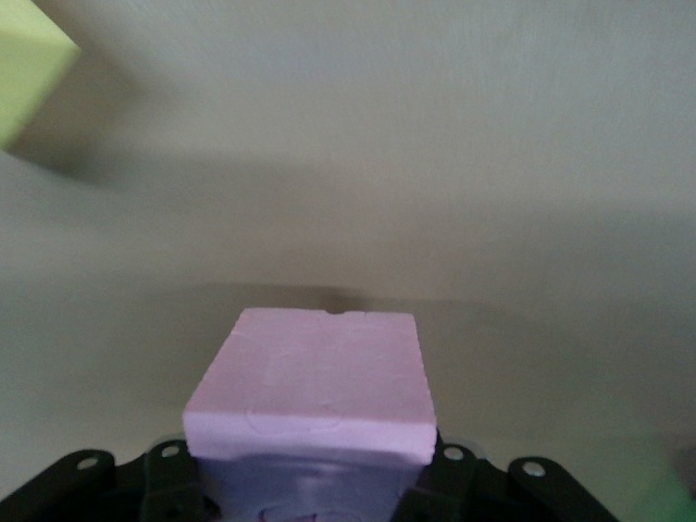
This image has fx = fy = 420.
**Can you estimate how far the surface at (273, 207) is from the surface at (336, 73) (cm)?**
It's about 6.0 centimetres.

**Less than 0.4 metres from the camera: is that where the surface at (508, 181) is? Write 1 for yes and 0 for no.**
1

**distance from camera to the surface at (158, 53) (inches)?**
6.4 inches from the camera.

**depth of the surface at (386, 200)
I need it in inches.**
7.2 inches, roughly.

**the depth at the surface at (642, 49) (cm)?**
It's 15.9 centimetres away.

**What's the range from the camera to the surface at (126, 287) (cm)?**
Roughly 19.9 centimetres.

